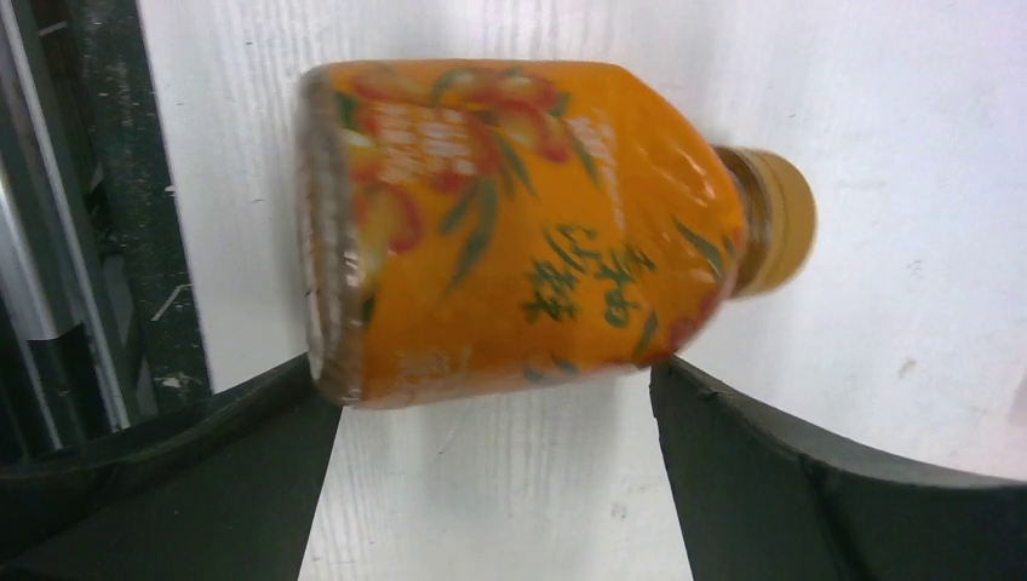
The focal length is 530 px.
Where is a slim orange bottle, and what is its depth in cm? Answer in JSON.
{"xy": [537, 229], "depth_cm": 9.3}
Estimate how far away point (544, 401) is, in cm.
18.0
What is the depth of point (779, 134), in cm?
15.6
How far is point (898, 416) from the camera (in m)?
0.206
